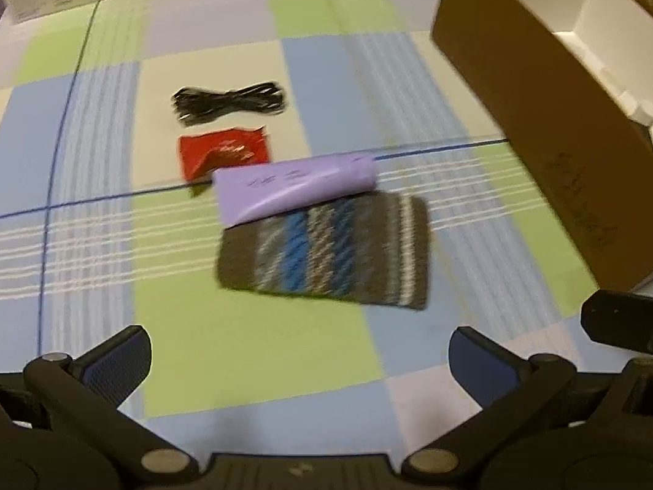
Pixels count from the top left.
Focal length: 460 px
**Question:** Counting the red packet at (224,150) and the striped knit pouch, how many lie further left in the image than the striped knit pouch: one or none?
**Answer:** one

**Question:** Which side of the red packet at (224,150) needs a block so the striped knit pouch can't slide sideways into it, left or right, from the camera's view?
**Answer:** right

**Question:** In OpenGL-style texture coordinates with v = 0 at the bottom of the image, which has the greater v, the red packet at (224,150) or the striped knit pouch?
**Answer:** the red packet

